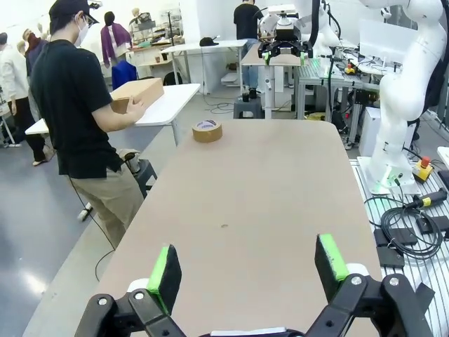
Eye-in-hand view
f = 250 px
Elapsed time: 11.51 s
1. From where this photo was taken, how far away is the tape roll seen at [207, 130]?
906 mm.
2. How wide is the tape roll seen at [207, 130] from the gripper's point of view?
109 mm.
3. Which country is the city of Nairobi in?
Kenya
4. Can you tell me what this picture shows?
A robot with two black grippers tipped in green faces a tan table with a roll of tape on it, in a busy lab where a masked person in a black cap holds a cardboard box.
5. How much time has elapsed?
11.51 s
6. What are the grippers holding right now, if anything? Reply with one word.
Nothing
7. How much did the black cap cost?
The photo can't show that.
